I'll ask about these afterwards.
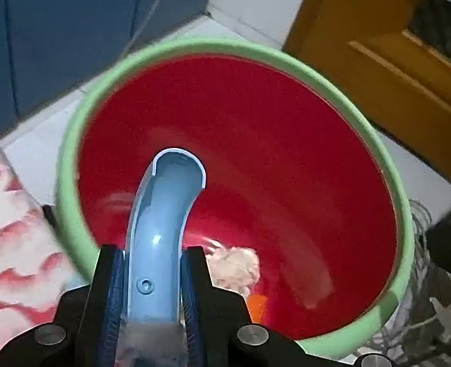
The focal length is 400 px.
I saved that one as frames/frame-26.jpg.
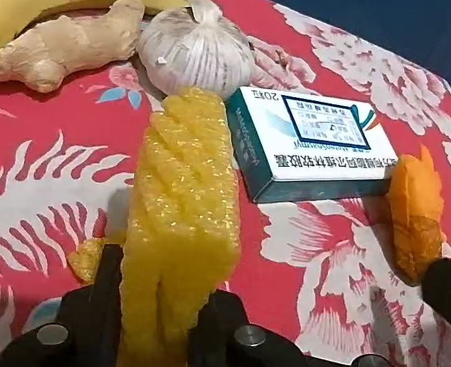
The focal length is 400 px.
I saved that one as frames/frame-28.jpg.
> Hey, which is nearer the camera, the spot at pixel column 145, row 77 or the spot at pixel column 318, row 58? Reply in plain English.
Looks like the spot at pixel column 145, row 77.
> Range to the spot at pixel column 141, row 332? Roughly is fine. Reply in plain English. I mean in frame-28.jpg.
The camera is 89 mm from the spot at pixel column 141, row 332.
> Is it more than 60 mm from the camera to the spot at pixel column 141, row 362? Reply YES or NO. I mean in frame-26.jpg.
YES
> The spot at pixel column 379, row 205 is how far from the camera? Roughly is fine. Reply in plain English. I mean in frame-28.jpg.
Somewhere near 207 mm.
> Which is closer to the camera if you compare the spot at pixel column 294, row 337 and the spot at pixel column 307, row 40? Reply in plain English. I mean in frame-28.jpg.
The spot at pixel column 294, row 337 is closest.
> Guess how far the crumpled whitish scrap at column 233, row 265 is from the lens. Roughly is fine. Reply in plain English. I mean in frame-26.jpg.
439 mm from the camera.
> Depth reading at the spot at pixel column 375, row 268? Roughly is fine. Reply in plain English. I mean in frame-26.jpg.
Estimated at 280 mm.
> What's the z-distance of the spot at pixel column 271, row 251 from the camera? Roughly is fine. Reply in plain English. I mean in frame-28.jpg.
163 mm.
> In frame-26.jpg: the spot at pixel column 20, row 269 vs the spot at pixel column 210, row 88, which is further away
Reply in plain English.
My answer is the spot at pixel column 210, row 88.
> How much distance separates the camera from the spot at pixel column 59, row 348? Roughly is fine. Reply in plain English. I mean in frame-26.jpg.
About 70 mm.
